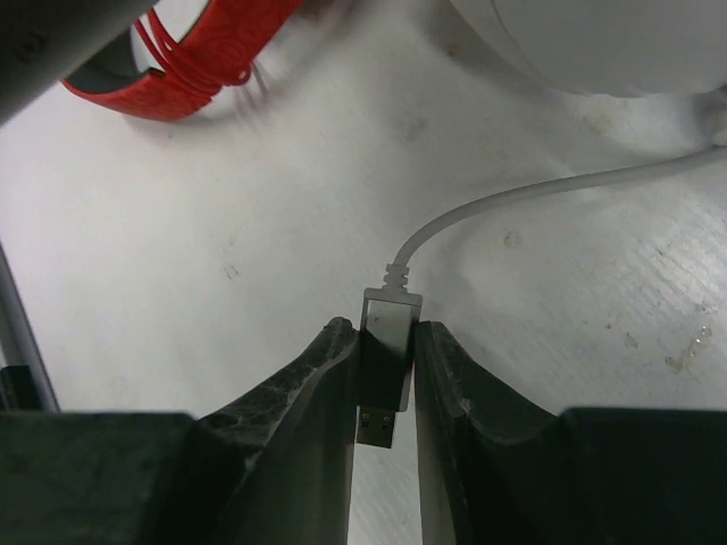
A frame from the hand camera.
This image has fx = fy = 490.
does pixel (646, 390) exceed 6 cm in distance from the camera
yep
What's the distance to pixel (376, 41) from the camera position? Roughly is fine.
20 cm
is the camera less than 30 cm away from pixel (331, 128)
yep
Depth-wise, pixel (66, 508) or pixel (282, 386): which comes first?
pixel (66, 508)
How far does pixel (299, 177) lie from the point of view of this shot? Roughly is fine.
21 cm
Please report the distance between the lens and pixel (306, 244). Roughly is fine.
21 cm
